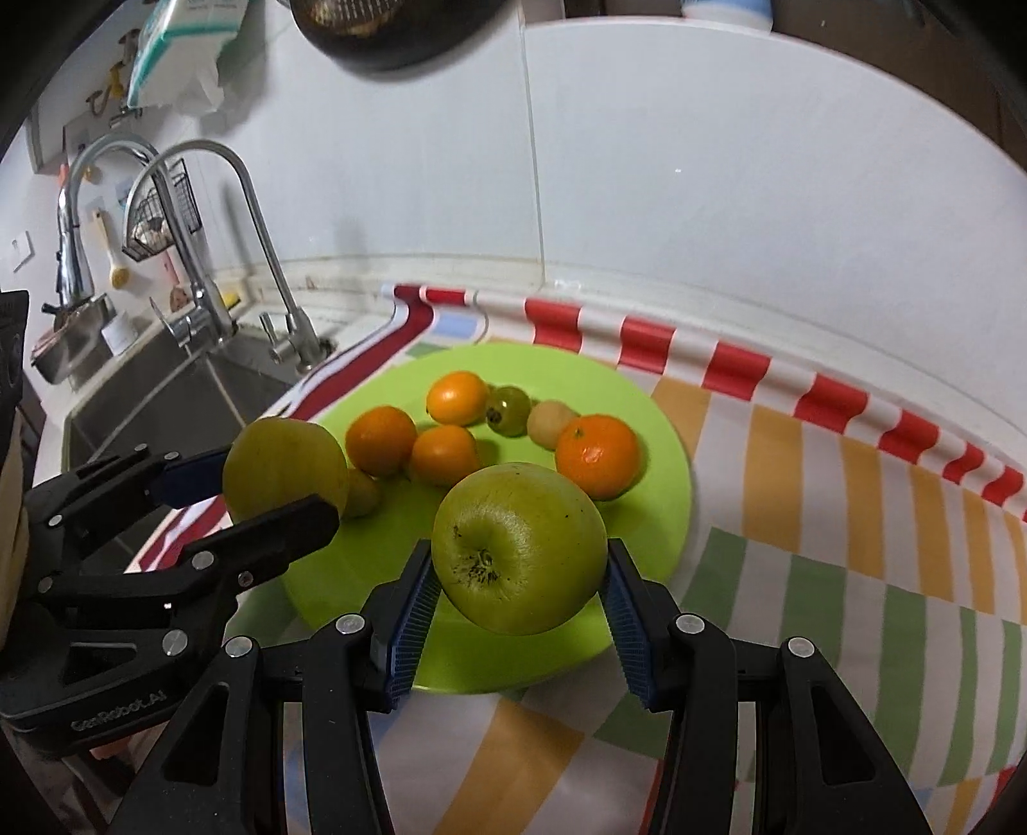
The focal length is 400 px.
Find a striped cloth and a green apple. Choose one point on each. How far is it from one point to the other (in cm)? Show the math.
Striped cloth: at (850, 523), depth ~ 16.6 cm
Green apple: at (518, 537), depth ~ 9.4 cm
Difference in the image plane ~ 19.4 cm
Depth difference = 16.6 - 9.4 = 7.2 cm
Straight-line distance = sqrt(difference in the image plane**2 + depth difference**2) = sqrt(19.4**2 + 7.2**2) = 20.7 cm
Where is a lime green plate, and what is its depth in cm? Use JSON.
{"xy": [333, 581], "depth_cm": 16.5}
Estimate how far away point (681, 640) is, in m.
0.070
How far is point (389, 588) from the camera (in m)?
0.092
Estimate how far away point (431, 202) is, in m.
0.281
